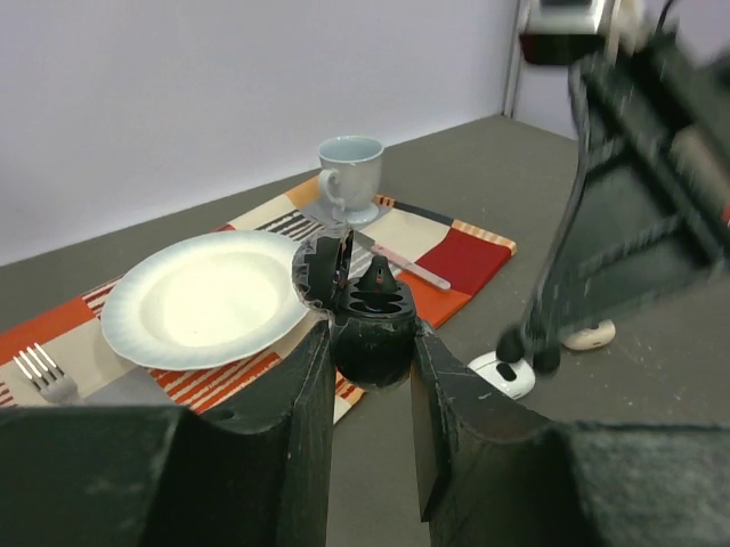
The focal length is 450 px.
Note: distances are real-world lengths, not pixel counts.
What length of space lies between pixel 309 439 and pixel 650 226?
157 mm

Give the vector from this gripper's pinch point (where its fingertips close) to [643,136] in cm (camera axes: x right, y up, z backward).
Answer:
(10.2, 7.1, -1.7)

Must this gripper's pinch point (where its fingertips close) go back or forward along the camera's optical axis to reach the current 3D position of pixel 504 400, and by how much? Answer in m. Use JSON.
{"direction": "back", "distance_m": 0.065}

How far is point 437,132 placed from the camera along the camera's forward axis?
860 mm

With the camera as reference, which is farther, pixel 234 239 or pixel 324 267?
pixel 234 239

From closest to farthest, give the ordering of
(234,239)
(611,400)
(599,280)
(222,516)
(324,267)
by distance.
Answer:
(222,516) < (324,267) < (599,280) < (611,400) < (234,239)

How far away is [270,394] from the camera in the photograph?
86mm

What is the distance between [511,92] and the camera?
954 millimetres

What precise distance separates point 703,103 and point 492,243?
0.379 metres

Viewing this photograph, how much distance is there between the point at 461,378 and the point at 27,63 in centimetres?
63.1

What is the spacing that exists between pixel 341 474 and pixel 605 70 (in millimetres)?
295

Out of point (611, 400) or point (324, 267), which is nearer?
point (324, 267)

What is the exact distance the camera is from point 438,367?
102 mm

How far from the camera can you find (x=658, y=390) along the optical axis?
0.374m

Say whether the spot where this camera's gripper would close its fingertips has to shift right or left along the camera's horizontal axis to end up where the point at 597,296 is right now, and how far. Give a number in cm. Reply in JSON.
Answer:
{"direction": "right", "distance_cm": 9.3}

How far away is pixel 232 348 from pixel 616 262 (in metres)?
0.304

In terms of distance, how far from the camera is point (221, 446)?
4.3 centimetres

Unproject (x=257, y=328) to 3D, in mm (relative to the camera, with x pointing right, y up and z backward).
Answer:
(-105, -50, -413)

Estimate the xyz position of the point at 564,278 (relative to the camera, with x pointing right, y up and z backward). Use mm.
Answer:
(83, -2, -191)

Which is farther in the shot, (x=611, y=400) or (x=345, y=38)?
(x=345, y=38)

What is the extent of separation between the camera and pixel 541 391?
0.377m

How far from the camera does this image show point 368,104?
0.783 metres

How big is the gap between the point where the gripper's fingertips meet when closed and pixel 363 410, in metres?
0.238

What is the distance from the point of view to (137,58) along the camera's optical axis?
556 millimetres

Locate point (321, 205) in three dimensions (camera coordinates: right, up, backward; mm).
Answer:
(-70, 96, -625)

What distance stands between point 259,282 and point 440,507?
16.90 inches

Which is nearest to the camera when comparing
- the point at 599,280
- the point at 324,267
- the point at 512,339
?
the point at 324,267
